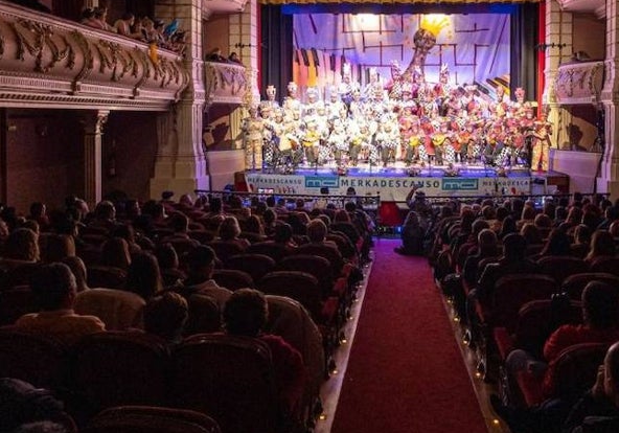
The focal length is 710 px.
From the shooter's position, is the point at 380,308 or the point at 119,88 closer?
the point at 380,308

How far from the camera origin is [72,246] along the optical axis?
541 centimetres

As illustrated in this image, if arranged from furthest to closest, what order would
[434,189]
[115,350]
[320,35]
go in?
1. [320,35]
2. [434,189]
3. [115,350]

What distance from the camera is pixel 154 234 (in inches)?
301

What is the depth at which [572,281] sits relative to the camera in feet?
15.3

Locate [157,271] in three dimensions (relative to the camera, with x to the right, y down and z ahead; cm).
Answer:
(-88, 31, 433)

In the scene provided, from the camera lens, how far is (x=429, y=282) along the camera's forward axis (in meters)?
8.95

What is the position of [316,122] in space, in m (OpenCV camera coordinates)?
(0.18, -2.39, 17.99)

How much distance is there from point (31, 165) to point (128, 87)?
2617mm

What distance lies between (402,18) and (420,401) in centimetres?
1869

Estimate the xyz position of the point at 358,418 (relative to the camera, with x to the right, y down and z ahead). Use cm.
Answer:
(32, 127, 471)

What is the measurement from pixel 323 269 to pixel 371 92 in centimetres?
1329

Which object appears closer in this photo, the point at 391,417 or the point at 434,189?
the point at 391,417

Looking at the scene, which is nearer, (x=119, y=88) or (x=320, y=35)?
(x=119, y=88)

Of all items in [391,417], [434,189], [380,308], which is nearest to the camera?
[391,417]

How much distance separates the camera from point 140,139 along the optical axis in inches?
656

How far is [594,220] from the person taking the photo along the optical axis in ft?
27.2

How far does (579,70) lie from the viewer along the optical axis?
16410mm

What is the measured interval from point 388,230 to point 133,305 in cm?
976

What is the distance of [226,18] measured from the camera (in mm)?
19641

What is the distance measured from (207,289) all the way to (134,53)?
30.9 feet

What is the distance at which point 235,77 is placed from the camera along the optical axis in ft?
59.1

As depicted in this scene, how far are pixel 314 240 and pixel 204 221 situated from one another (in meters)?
2.19
